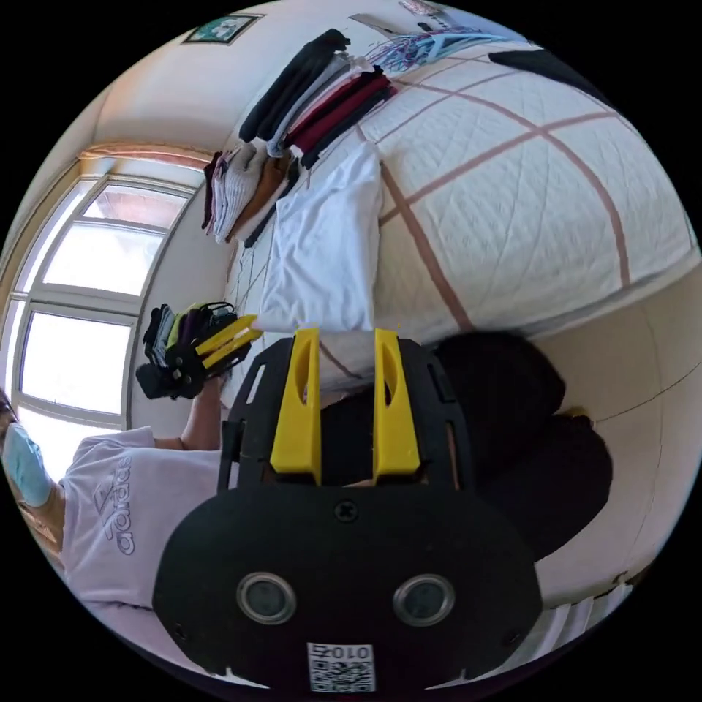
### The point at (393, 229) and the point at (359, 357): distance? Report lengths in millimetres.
176 mm

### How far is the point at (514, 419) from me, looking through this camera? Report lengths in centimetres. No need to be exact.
15 cm

